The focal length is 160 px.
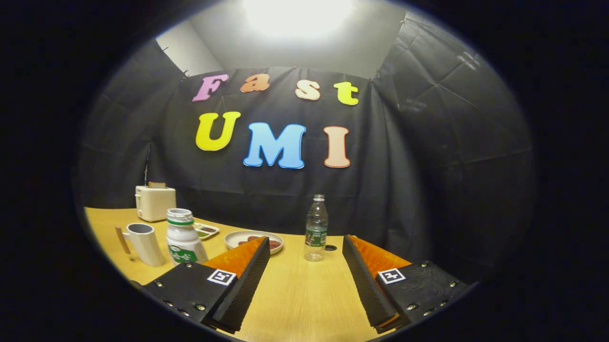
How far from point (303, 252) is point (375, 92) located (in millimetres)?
1200

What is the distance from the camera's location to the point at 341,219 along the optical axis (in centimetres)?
82.0

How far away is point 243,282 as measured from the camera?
6.4 cm

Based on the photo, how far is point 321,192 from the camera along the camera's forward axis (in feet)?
2.705

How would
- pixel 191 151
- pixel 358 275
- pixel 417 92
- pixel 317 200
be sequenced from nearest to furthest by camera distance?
pixel 358 275
pixel 317 200
pixel 417 92
pixel 191 151

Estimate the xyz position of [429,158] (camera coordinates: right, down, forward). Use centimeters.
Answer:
(55.1, -9.4, 54.2)

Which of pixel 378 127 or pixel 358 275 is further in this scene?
pixel 378 127

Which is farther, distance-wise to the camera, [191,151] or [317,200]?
[191,151]

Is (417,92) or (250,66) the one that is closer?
(417,92)

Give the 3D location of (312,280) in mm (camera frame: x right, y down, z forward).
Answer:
(11, 268, 279)

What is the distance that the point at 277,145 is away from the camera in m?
0.828

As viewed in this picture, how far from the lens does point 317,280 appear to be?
0.906ft

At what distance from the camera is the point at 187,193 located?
0.736 metres

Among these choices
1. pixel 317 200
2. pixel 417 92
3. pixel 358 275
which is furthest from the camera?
pixel 417 92

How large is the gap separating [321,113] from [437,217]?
2.979 feet

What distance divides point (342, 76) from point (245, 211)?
4.122 ft

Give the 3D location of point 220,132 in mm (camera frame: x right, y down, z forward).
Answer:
(-535, -313, 808)

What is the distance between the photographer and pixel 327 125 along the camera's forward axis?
874mm

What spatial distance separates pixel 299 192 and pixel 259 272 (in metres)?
0.714

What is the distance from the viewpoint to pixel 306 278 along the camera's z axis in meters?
0.285

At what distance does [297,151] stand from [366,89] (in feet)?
2.520

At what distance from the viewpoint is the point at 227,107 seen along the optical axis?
0.833m

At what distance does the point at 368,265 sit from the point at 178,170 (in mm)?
1096
